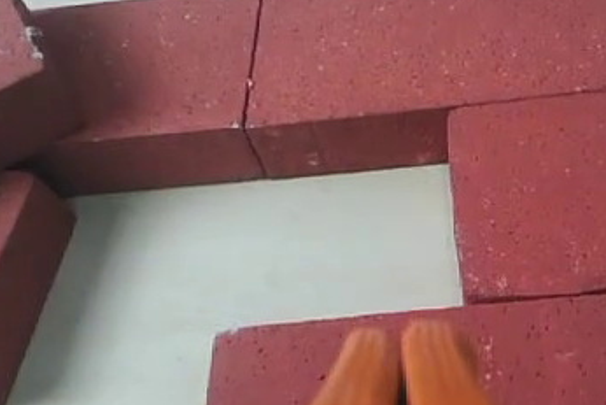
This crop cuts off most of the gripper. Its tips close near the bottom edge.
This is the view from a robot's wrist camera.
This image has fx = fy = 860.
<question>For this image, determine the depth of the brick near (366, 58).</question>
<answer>Roughly 0.491 m</answer>
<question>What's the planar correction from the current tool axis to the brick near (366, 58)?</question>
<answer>Left 0.019 m, down 0.045 m</answer>
